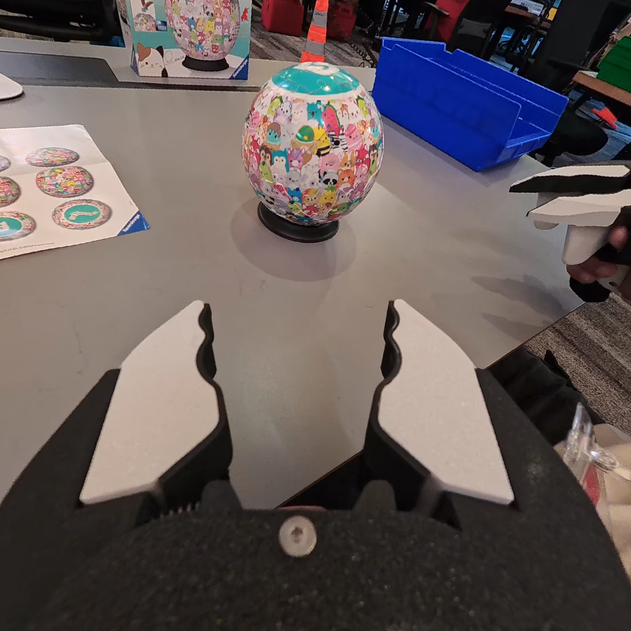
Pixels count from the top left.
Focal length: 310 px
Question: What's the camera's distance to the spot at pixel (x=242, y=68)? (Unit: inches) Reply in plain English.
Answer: The scene depth at the spot at pixel (x=242, y=68) is 22.1 inches.

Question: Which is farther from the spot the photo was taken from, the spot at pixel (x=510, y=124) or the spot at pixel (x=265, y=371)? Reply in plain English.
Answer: Comparing the spot at pixel (x=265, y=371) and the spot at pixel (x=510, y=124), the more distant object is the spot at pixel (x=510, y=124).

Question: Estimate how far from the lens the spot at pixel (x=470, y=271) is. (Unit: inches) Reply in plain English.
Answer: The estimated depth of the spot at pixel (x=470, y=271) from the camera is 13.9 inches.

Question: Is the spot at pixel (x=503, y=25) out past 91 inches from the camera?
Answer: yes

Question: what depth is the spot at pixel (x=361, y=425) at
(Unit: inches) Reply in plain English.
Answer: From the lens, the spot at pixel (x=361, y=425) is about 8.2 inches away.

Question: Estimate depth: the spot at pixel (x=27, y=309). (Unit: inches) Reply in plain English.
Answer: From the viewpoint of this photo, the spot at pixel (x=27, y=309) is 7.9 inches away.

